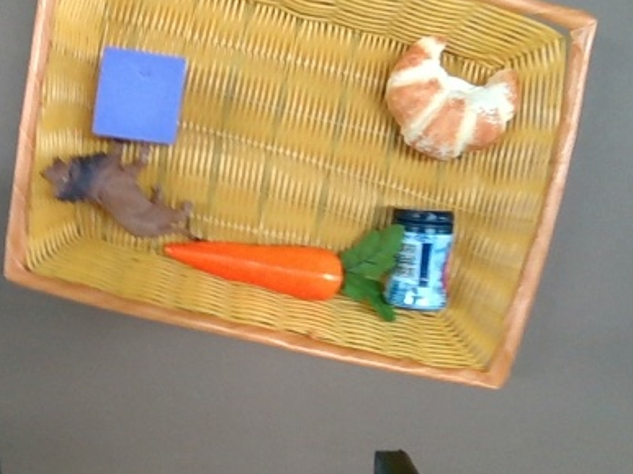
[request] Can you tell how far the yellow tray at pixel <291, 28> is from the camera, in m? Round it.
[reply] 0.51 m
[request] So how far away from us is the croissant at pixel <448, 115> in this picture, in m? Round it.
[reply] 0.47 m
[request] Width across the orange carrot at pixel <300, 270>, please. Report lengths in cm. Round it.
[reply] 3 cm
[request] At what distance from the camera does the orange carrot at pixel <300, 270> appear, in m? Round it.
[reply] 0.50 m
